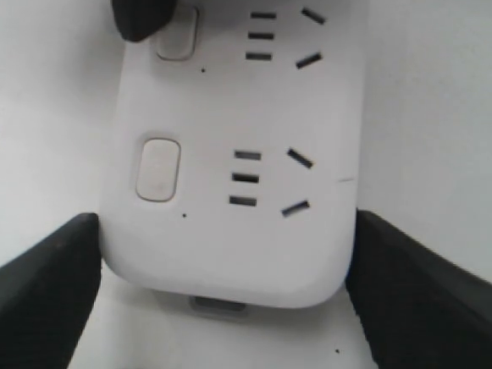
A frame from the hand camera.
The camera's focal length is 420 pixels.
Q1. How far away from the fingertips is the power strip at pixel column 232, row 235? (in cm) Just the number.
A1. 1.6

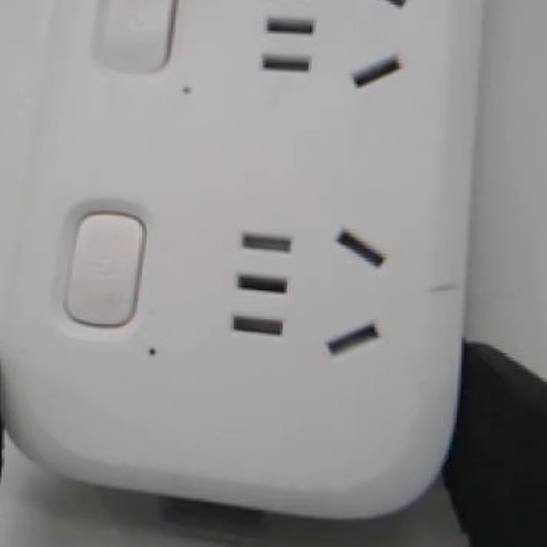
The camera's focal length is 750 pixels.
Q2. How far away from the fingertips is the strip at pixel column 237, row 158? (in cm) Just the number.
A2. 4.3

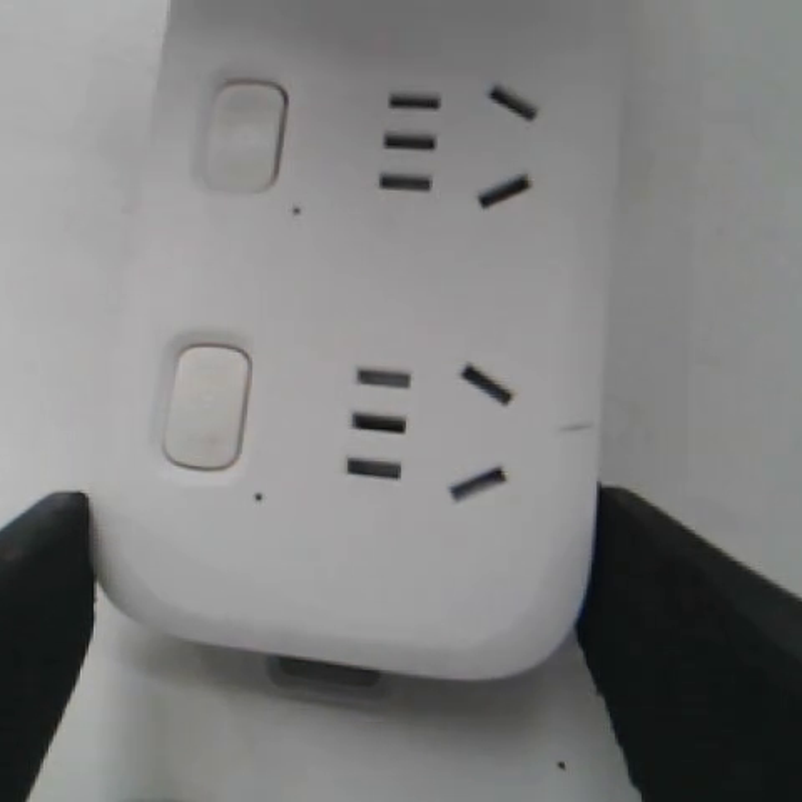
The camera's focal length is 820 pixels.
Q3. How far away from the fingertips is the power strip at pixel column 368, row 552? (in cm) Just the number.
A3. 1.5

